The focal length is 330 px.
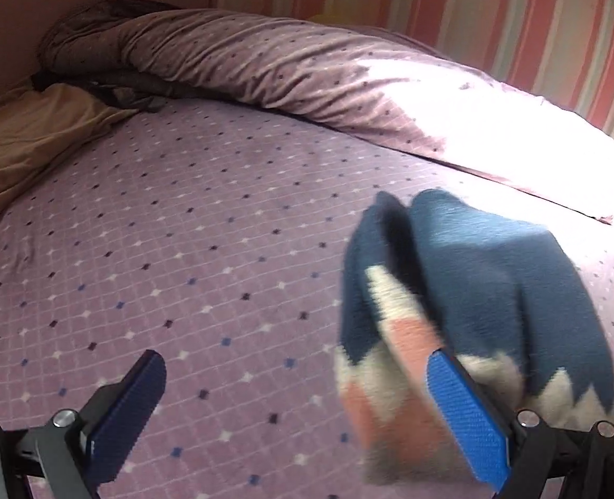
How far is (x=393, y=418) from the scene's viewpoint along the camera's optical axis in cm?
16.3

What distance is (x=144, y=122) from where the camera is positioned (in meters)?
0.534

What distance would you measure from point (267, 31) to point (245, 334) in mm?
587

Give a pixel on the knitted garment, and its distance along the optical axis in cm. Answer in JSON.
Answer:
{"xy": [468, 309], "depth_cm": 18.3}

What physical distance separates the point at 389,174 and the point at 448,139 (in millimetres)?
162

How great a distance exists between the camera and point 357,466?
18.6cm

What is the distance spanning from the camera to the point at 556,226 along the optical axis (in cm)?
48.5

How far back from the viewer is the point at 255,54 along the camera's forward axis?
0.525 meters

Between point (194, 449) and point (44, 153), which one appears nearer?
point (194, 449)

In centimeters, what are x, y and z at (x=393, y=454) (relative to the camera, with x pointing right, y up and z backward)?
(5.2, -11.9, -15.8)

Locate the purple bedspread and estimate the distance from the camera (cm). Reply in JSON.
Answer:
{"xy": [146, 247], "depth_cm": 31.0}

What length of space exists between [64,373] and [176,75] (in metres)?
0.595

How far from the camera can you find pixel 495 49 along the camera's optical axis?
1102 millimetres

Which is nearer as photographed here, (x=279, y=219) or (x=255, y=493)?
(x=255, y=493)

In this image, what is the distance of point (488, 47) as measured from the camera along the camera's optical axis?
1107 millimetres

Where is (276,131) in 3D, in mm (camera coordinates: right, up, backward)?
(-52, 209, -545)

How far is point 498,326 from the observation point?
0.551 ft

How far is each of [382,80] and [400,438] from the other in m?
0.565
